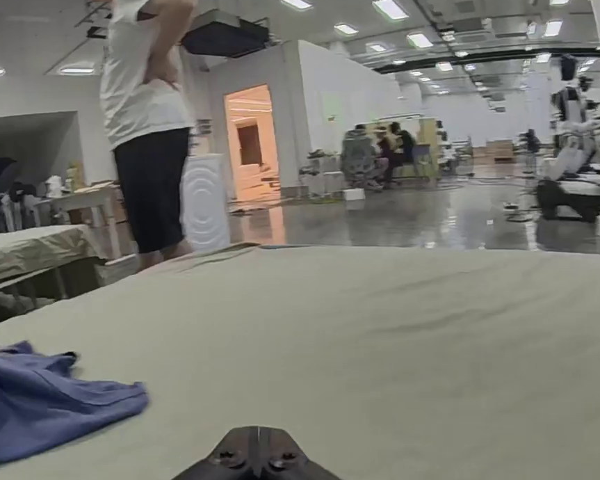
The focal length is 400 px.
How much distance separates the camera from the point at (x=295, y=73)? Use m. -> 6.83
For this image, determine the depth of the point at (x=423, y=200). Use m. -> 5.30
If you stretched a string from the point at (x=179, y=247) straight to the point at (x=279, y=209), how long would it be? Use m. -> 4.67
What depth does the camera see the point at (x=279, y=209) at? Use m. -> 6.04
